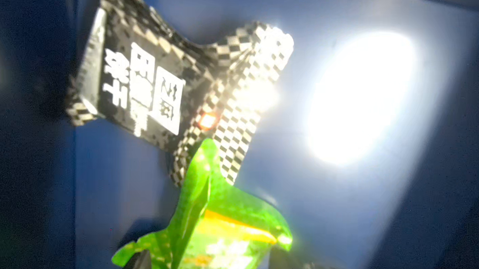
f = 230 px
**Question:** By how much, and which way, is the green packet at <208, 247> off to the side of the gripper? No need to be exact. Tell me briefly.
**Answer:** 2mm left to line up with the green packet at <208, 247>.

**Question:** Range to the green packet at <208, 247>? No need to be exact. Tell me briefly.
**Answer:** Depth: 90mm.

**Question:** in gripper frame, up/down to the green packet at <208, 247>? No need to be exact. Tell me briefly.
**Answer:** Target offset 8mm up.

